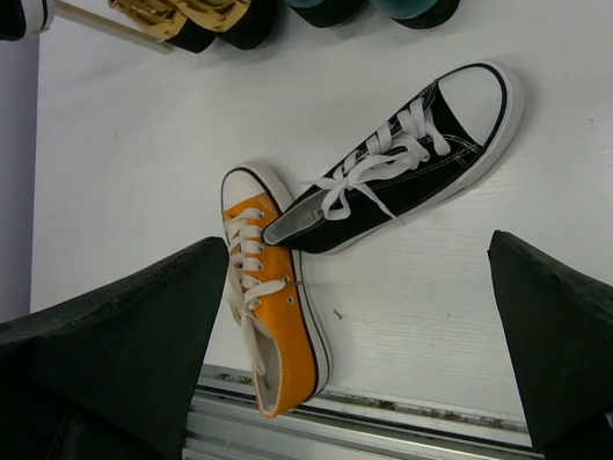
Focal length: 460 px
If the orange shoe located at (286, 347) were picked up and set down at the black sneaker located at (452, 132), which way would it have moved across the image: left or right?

right

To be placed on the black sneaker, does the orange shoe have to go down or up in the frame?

up

